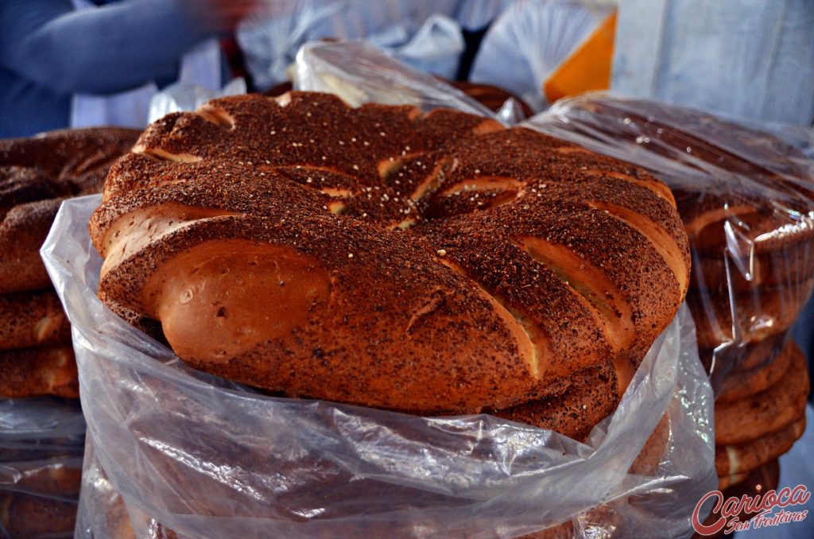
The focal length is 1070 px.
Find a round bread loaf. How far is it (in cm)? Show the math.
Pixel: (387, 255)
Opposite edges: (94, 222), (684, 283)
Apparent size = √((684 - 94)² + (283 - 222)²) = 593 px
Actual size ≈ 37.0 cm
Distance from the camera = focal length × actual size / apparent size = 1070 × 37.0 / 593 = 66.8 cm
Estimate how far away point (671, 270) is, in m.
0.694
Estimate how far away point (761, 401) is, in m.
0.901
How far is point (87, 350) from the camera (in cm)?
67.4
